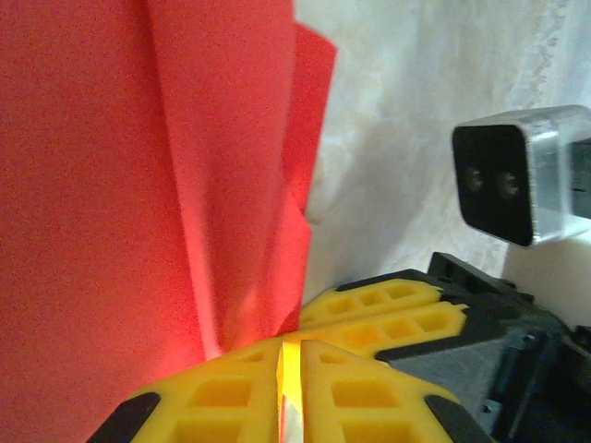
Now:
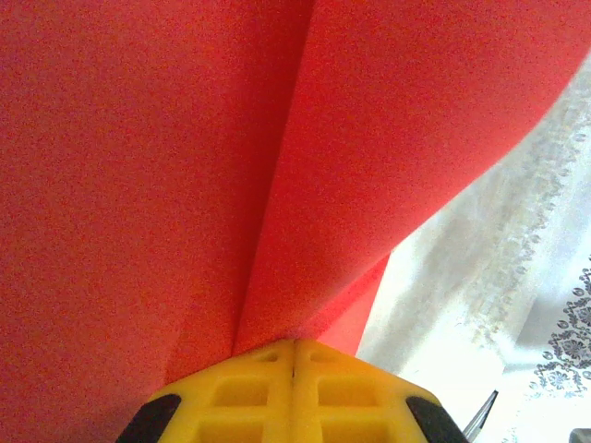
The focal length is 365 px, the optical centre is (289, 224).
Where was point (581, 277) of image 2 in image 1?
hidden
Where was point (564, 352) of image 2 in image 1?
hidden
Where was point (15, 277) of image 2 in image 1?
out of view
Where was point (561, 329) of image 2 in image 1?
hidden
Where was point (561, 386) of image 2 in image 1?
hidden
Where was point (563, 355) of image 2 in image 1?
hidden
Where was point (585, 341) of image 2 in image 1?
hidden
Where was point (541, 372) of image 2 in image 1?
hidden
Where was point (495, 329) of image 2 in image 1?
hidden
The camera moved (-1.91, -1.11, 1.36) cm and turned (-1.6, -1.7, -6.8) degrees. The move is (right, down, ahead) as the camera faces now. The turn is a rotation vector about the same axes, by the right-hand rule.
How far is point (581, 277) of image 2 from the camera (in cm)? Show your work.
Same point in image 1: hidden, so can't triangulate
Depth by eye ≈ 57.6 cm
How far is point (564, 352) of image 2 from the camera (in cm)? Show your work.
Same point in image 1: hidden, so can't triangulate
Depth by eye ≈ 58.6 cm
